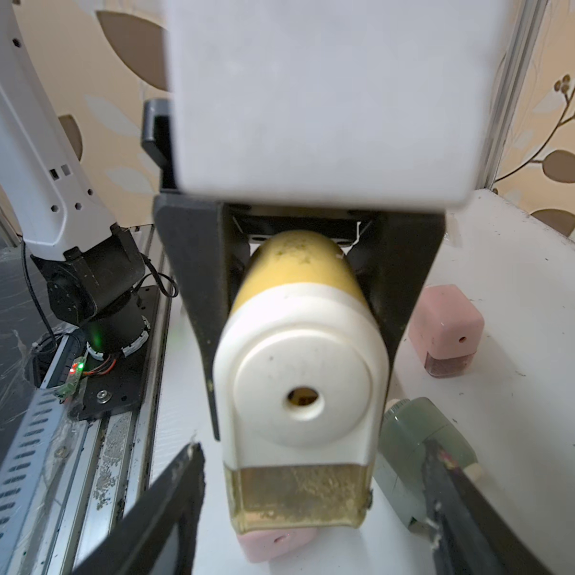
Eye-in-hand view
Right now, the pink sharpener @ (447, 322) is 0.28m from the gripper tips.
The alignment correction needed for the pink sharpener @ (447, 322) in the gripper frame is 0.14m right and 0.10m down.
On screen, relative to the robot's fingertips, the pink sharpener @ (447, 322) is higher.
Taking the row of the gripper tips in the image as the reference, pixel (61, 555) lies below it.
